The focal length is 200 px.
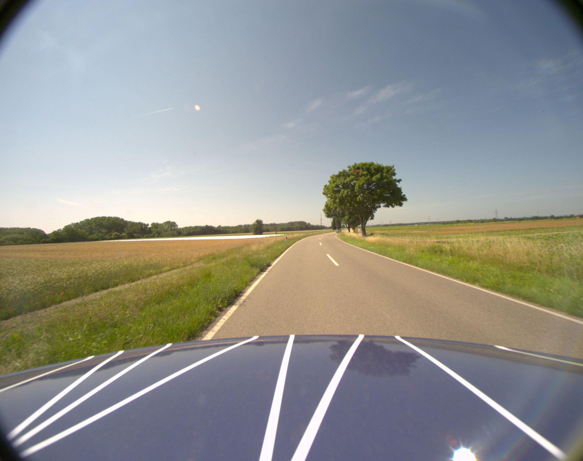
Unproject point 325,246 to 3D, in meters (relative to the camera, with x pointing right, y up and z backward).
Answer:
(3.02, -1.30, -19.09)

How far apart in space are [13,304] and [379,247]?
56.3 ft

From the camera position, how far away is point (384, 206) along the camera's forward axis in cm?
3058

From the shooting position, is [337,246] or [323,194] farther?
[323,194]

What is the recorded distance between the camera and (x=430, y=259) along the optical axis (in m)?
8.69

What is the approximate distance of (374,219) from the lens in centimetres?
3079

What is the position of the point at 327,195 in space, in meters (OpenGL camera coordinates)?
(5.13, 5.47, -30.51)

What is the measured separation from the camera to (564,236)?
26507mm

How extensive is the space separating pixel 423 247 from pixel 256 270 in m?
9.46

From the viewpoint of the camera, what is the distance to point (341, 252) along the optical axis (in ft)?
47.3

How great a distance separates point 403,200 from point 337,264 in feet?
66.8

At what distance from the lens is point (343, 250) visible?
1553 cm

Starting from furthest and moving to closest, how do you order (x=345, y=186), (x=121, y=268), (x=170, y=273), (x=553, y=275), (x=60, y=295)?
(x=345, y=186)
(x=170, y=273)
(x=121, y=268)
(x=60, y=295)
(x=553, y=275)

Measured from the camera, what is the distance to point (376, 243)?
60.4 ft

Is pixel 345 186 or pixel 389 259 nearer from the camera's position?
pixel 389 259

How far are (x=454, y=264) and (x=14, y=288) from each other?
50.7 ft

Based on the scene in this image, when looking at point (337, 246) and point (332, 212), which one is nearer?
point (337, 246)

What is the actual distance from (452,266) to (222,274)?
8630 mm

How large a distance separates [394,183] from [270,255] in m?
22.8

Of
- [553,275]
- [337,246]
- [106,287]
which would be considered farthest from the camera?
[337,246]

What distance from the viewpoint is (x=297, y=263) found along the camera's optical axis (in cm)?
1028

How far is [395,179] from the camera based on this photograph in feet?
84.3

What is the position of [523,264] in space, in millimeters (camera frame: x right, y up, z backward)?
(6655, -906, -5913)
